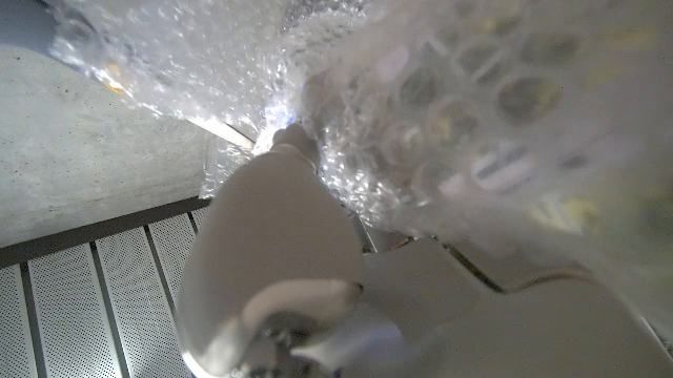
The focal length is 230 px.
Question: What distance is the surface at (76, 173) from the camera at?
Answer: The scene depth at the surface at (76, 173) is 0.871 meters.

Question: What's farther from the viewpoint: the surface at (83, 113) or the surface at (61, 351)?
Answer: Checking the surface at (83, 113) against the surface at (61, 351), the farther from the camera turns out to be the surface at (61, 351).

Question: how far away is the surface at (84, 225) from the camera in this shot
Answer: The depth of the surface at (84, 225) is 1.105 meters.

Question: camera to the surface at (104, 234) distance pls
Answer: Along the camera's viewing axis, the surface at (104, 234) is 1.127 meters out.

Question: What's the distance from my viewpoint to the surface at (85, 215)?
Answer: The distance from the camera to the surface at (85, 215) is 1.060 meters.

